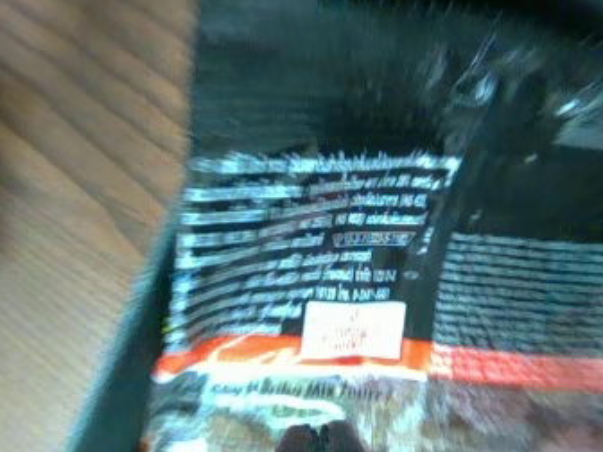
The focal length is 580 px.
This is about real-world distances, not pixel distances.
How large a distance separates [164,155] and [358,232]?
0.096 m

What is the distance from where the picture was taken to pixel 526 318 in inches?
4.81

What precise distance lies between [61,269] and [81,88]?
6.3cm

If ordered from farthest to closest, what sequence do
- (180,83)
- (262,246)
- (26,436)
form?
(26,436) → (180,83) → (262,246)

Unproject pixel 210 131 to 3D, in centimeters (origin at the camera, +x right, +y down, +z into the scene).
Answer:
(-1.6, -1.7, 10.7)

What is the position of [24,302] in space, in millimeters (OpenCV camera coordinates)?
(-102, 28, 214)

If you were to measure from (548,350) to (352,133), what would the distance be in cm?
6.3

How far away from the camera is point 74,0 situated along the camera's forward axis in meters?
0.201

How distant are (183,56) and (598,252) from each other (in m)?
0.132

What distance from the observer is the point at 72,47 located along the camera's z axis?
202 millimetres

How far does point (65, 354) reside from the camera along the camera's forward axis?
0.683 ft

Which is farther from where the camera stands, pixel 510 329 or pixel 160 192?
pixel 160 192

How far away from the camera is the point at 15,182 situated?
214 mm

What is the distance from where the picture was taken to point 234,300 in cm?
11.1

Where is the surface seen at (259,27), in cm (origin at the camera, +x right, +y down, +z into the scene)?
(-0.8, -3.6, 10.9)

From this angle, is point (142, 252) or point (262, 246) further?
point (142, 252)

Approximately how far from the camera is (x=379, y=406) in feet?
0.383

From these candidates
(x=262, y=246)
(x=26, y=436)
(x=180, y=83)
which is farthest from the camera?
(x=26, y=436)

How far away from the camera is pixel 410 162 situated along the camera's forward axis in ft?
0.376

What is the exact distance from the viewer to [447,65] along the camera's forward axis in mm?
114

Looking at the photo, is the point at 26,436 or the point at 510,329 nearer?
the point at 510,329

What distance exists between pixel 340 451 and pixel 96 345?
150mm
